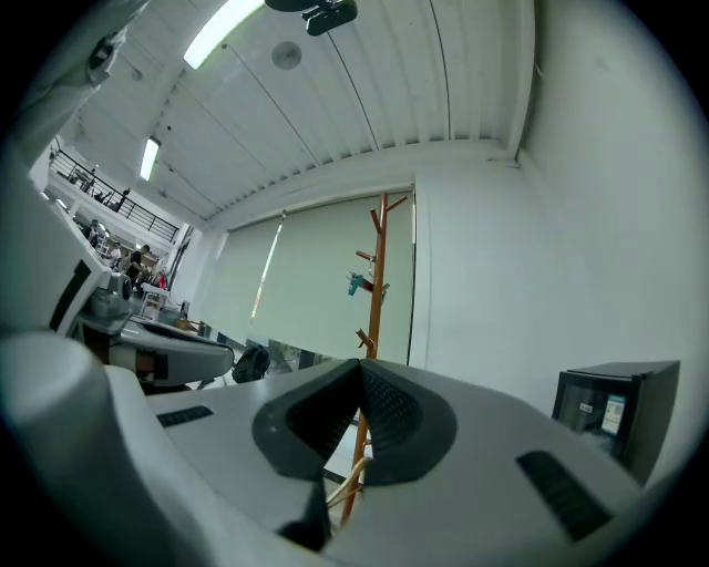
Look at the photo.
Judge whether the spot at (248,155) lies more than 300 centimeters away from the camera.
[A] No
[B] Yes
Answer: A
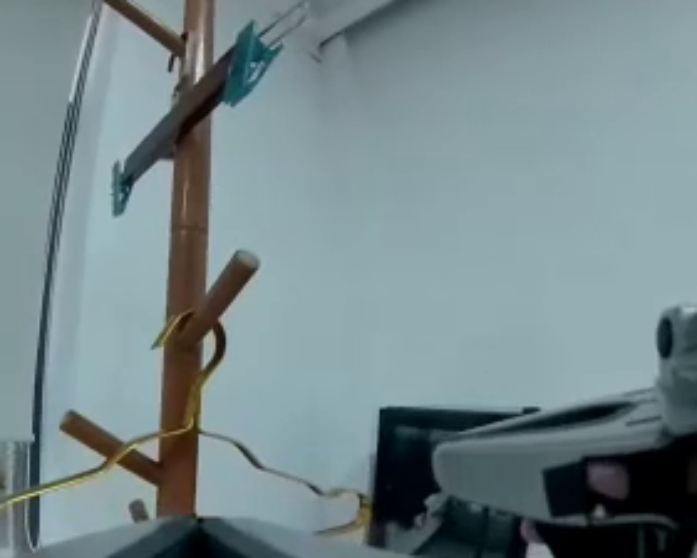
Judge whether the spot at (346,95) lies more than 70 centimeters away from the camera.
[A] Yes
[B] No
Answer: A
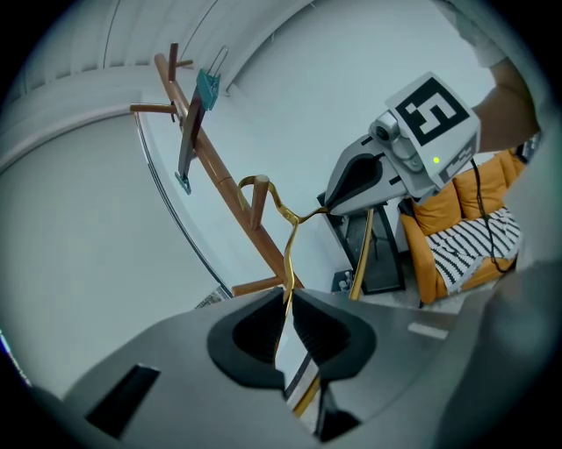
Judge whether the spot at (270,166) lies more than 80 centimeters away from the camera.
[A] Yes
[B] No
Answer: A
